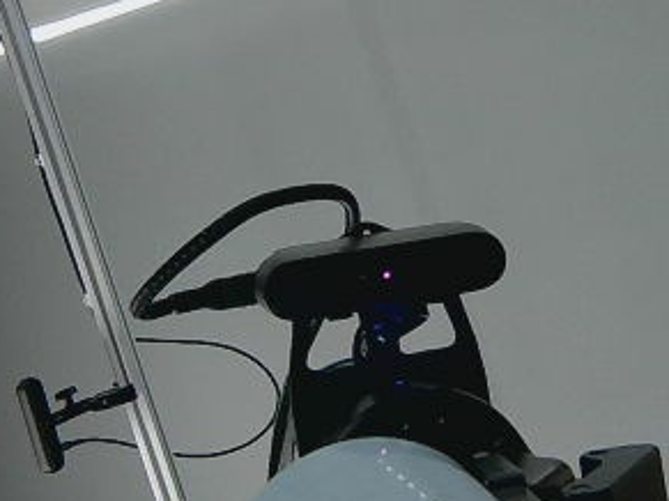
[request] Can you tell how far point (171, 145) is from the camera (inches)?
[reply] 101.9
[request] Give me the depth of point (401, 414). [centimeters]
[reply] 36.1
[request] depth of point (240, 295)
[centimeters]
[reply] 39.1
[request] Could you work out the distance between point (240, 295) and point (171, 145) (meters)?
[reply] 2.240
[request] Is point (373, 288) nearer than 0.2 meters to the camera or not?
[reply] no
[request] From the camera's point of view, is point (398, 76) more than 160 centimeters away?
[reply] yes
